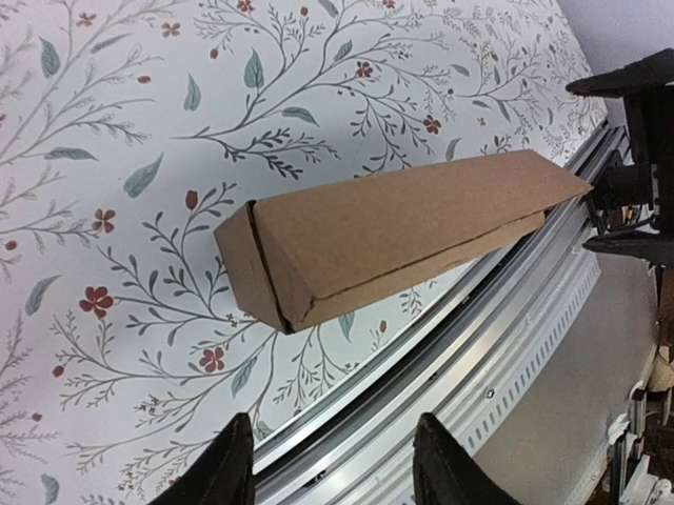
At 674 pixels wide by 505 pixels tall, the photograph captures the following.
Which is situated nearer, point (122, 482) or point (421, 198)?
point (421, 198)

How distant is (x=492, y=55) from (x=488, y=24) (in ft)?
0.152

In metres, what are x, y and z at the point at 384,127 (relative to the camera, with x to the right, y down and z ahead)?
(0.039, -0.091, 0.262)

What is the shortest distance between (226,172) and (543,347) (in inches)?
14.40

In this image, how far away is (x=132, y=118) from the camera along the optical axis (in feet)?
0.602

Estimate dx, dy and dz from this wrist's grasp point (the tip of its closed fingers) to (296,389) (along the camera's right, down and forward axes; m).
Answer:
(-0.025, 0.041, 0.130)

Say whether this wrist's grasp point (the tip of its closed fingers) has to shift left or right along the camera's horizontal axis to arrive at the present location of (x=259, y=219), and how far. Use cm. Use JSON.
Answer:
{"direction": "left", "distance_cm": 2.6}

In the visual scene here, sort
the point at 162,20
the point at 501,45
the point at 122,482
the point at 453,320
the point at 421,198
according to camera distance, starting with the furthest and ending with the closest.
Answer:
the point at 501,45 > the point at 453,320 > the point at 162,20 > the point at 122,482 > the point at 421,198

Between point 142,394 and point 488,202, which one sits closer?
point 488,202

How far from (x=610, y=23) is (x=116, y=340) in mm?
801

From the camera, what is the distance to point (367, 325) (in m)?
0.248

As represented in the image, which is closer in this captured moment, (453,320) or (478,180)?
(478,180)

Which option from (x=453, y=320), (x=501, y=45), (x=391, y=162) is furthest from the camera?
(x=501, y=45)

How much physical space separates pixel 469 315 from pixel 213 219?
0.226m

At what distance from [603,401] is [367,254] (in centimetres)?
60.9

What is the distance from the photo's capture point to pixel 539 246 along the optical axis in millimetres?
347

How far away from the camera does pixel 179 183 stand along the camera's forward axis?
197mm

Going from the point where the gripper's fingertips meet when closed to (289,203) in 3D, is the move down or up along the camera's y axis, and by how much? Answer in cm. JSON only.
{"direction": "up", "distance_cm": 6.8}

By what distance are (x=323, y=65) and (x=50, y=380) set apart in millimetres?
278

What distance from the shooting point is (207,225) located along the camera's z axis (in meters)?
0.204

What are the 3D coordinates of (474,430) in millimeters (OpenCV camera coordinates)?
(134, 175, 294)

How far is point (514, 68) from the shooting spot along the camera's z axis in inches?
13.81

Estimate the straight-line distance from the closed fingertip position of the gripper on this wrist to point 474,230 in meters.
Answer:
0.083

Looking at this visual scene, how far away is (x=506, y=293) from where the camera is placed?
1.039ft

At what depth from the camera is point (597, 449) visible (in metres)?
0.449

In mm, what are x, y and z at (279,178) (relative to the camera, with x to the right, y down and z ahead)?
(-34, -44, 224)

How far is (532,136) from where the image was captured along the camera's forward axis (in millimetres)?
354
